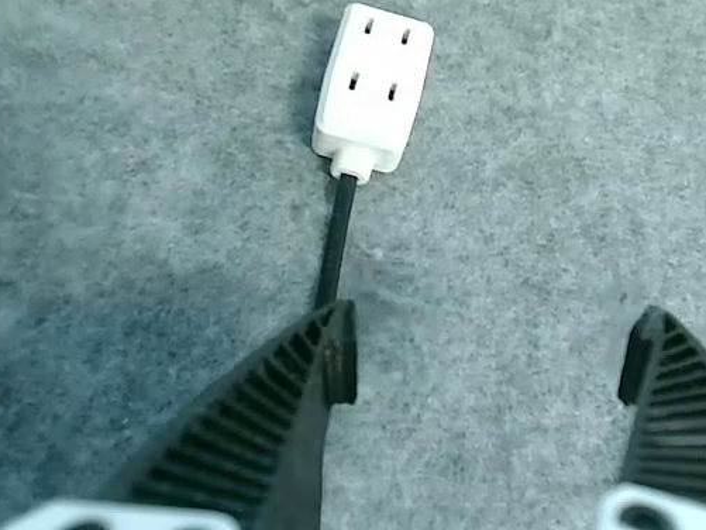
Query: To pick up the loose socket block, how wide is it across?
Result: 3.1 cm
